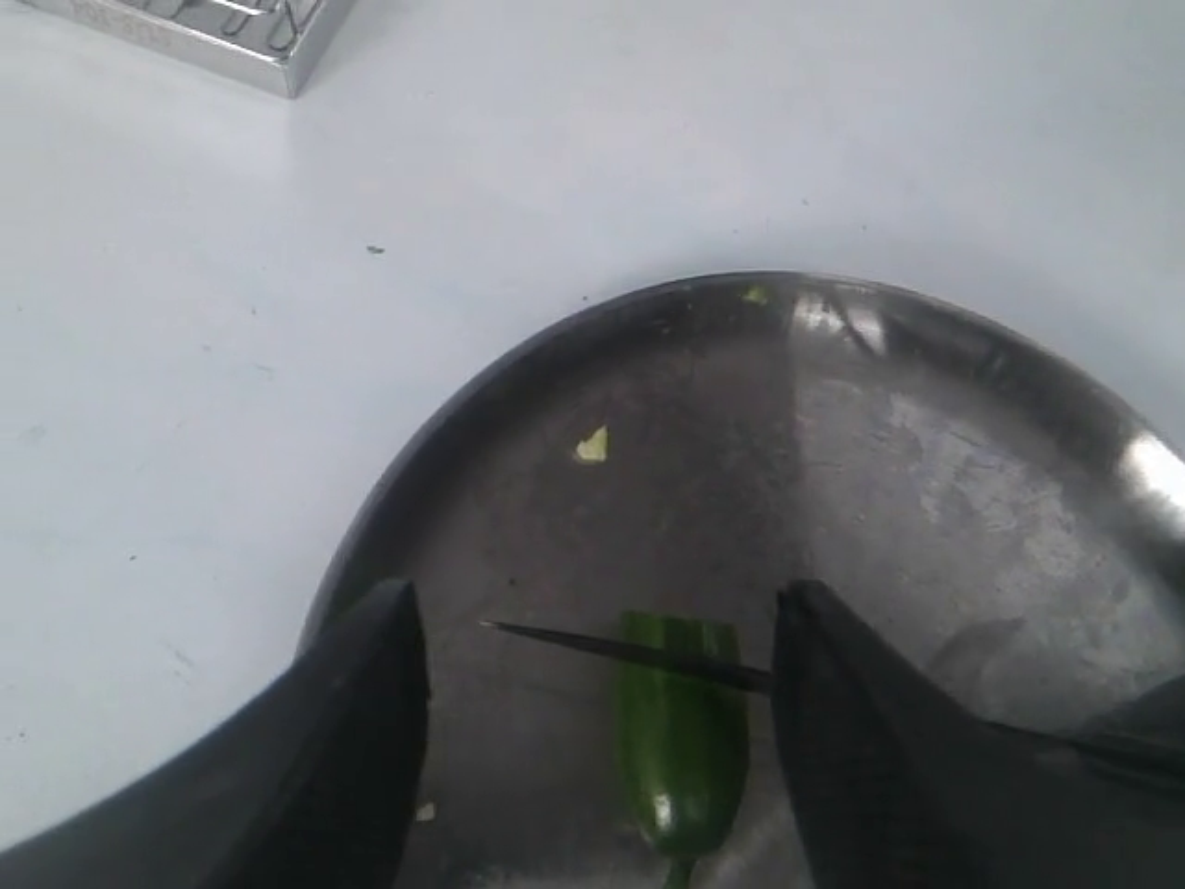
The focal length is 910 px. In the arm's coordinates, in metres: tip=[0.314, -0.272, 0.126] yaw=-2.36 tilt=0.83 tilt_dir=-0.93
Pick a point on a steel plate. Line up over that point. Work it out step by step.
Steel plate: at (926, 447)
Where the gripper would land: (525, 740)
Gap right in the picture ≈ 0.112 m
Gap up in the picture ≈ 0.082 m
Picture right, in the arm's axes = (cos(yaw), sin(yaw)) = (cos(-2.36), sin(-2.36)) = (-0.710, -0.704)
Picture up, in the arm's axes = (-sin(yaw), cos(yaw)) = (0.704, -0.710)
Move = gap right × picture right + gap up × picture up = 0.112 × (-0.710, -0.704) + 0.082 × (0.704, -0.710) = (-0.022, -0.137) m
Goal = tip + move = (0.314, -0.272) + (-0.022, -0.137) = (0.292, -0.409) m
Length of the move = √((-0.022)² + (-0.137)²) = 0.139 m
Lined up before the move (within 0.02 m)? 0.139 ≥ 0.02, so no
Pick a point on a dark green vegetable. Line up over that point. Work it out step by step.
Dark green vegetable: at (684, 732)
Where the gripper would land: (525, 740)
Gap right in the picture ≈ 0.033 m
Gap up in the picture ≈ 0.001 m
Picture right, in the arm's axes = (cos(yaw), sin(yaw)) = (cos(-2.36), sin(-2.36)) = (-0.710, -0.704)
Picture up, in the arm's axes = (-sin(yaw), cos(yaw)) = (0.704, -0.710)
Move = gap right × picture right + gap up × picture up = 0.033 × (-0.710, -0.704) + 0.001 × (0.704, -0.710) = (-0.023, -0.024) m
Goal = tip + move = (0.314, -0.272) + (-0.023, -0.024) = (0.291, -0.296) m
Length of the move = √((-0.023)² + (-0.024)²) = 0.033 m
Lined up before the move (within 0.02 m)? 0.033 ≥ 0.02, so no
